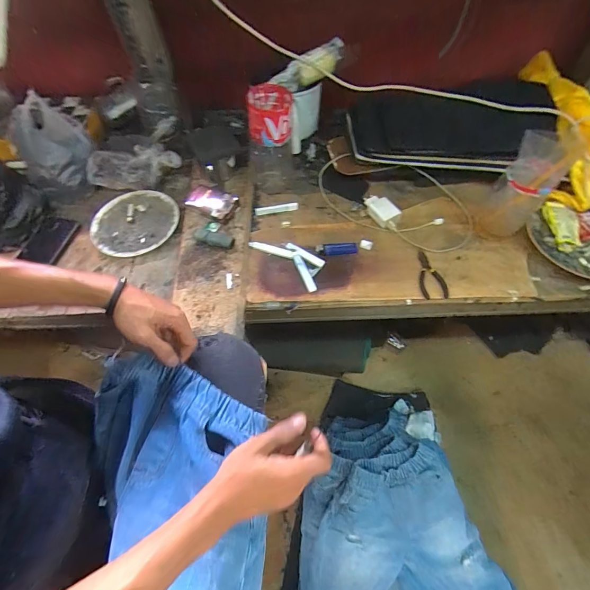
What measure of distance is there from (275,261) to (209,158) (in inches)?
10.35

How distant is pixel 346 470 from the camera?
0.865m

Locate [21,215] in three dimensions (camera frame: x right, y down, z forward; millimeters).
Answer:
(-530, -153, 644)

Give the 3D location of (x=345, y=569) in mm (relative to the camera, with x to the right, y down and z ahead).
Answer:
(130, 713, 866)

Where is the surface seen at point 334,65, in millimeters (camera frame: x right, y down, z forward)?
(88, -511, 740)

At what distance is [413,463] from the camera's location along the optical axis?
0.863 m

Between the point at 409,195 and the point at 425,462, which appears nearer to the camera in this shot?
the point at 409,195

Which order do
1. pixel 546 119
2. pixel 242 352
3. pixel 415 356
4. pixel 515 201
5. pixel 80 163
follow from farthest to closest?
pixel 415 356
pixel 546 119
pixel 80 163
pixel 515 201
pixel 242 352

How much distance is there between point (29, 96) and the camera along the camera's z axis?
625 millimetres

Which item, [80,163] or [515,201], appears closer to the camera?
[515,201]

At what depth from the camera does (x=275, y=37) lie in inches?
24.92

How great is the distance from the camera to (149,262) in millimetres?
646

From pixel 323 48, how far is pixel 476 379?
48.91 inches

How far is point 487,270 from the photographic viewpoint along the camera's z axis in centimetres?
63.4

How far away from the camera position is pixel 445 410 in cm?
128.3

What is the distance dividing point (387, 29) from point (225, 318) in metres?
0.625

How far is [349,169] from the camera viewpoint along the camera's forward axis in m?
0.723

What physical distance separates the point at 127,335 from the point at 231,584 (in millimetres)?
314

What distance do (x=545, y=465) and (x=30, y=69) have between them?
2005 millimetres

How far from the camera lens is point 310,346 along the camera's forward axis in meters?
1.211

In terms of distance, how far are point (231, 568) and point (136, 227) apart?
1.949 ft

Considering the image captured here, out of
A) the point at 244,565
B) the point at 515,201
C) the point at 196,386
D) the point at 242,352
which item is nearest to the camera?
the point at 244,565
